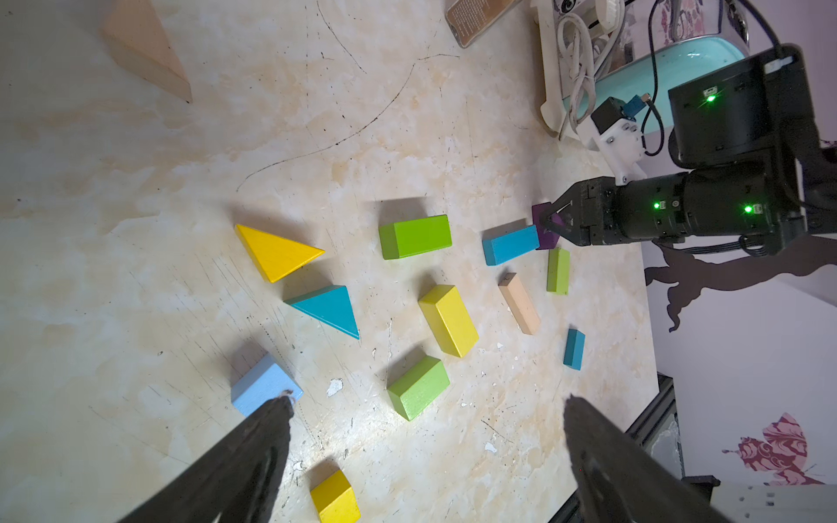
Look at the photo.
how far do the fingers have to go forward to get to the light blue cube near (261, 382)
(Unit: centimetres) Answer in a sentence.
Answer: Looking down the gripper's axis, the fingertips are behind the light blue cube near (261, 382) by 6.6 centimetres.
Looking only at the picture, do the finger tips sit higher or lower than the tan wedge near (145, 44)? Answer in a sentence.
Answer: The finger tips are lower in the picture.
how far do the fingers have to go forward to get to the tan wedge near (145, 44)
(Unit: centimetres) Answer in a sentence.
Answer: Looking down the gripper's axis, the fingertips are behind the tan wedge near (145, 44) by 13.1 centimetres.
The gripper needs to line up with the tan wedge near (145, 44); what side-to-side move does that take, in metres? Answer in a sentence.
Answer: I need to move sideways to line up with the tan wedge near (145, 44), and the move is 0.154 metres left.
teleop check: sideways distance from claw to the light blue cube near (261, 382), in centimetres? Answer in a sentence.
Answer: The lateral offset of the light blue cube near (261, 382) from the gripper fingertips is 10.0 centimetres left.
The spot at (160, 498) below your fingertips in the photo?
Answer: Yes.
